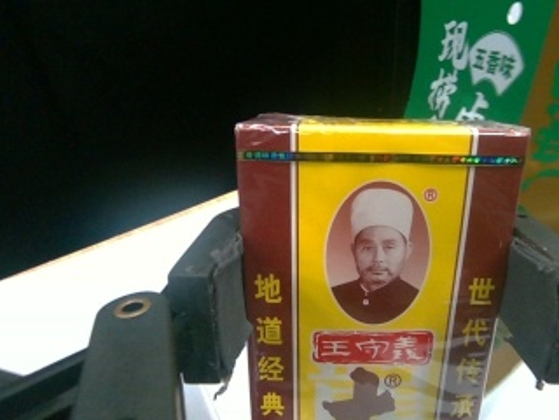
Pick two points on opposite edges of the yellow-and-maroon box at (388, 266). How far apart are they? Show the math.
True size ≈ 5.7 cm
Edges: (245, 266), (505, 266)
Apparent size = 505 - 245 = 260 px
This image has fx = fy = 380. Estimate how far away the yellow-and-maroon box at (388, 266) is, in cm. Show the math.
Depth = focal length * true size / apparent size = 380 * 5.7 / 260 = 8.3 cm
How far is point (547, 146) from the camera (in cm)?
14.6
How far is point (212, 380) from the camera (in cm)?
7.1
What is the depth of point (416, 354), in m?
0.089
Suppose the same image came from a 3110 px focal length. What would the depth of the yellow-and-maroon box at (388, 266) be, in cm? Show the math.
Depth = focal length * true size / apparent size = 3110 * 5.7 / 260 = 68.2 cm
